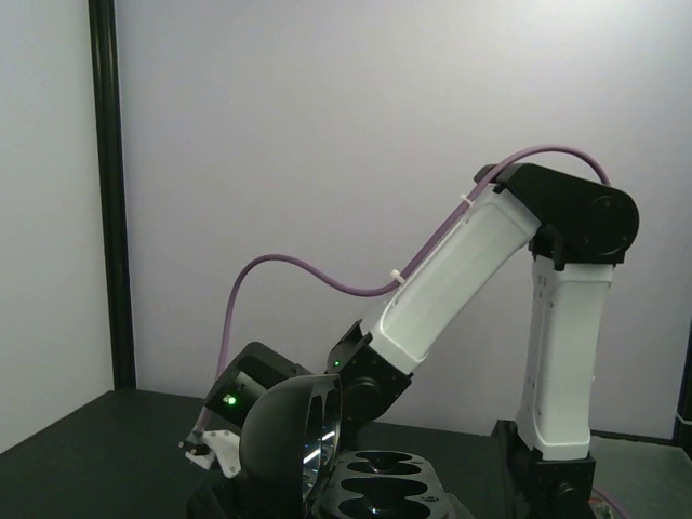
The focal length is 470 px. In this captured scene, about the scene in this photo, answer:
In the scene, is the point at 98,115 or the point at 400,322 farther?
the point at 98,115

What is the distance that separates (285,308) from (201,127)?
34.7cm

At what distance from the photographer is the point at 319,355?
2.791 feet

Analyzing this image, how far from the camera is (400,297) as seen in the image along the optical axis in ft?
1.323

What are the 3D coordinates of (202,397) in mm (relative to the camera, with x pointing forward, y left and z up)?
(924, 275, -266)

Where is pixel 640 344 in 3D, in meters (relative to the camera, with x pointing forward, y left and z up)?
(0.714, -0.470, -0.136)

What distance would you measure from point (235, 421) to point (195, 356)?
0.527 m

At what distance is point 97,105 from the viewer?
2.766 ft

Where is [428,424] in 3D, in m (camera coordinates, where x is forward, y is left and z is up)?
(0.831, -0.149, -0.296)

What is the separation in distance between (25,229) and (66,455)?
337mm

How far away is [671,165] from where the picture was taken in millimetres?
661

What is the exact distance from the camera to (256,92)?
79.7 cm

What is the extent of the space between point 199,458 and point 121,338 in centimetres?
53.6

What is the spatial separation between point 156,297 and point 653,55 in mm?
918

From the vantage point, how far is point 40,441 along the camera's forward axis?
734 millimetres

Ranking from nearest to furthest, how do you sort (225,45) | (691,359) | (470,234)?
1. (470,234)
2. (691,359)
3. (225,45)

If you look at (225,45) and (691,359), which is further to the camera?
(225,45)

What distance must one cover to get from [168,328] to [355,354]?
62.2 centimetres

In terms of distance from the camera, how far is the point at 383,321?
0.403 m

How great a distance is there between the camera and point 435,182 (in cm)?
75.1

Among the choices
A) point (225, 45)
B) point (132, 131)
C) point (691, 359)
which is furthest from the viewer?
point (132, 131)

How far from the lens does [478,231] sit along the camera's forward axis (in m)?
0.386

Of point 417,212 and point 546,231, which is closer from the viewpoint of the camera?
point 546,231
